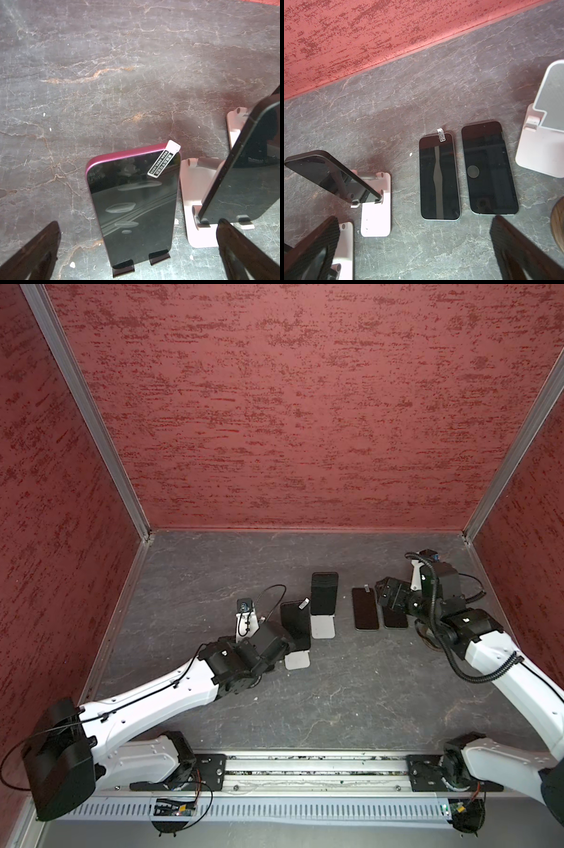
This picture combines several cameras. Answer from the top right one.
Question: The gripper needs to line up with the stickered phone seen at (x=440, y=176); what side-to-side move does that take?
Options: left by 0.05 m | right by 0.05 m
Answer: right by 0.05 m

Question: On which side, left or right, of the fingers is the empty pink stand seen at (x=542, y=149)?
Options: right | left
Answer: right

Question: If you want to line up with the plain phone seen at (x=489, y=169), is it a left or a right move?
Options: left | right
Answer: right

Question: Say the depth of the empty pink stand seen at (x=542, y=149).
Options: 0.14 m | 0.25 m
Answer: 0.25 m

